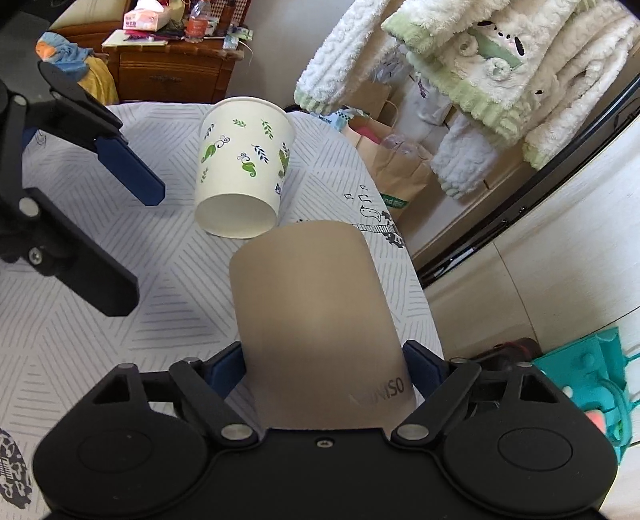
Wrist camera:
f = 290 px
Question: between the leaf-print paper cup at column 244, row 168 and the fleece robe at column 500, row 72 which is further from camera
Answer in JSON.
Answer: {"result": "fleece robe"}

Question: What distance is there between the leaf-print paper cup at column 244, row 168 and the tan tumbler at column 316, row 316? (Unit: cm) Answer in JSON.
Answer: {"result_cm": 10.0}

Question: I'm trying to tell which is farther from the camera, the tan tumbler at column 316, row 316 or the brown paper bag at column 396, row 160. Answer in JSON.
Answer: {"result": "brown paper bag"}

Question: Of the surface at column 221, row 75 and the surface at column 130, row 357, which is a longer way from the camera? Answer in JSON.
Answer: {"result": "surface at column 221, row 75"}

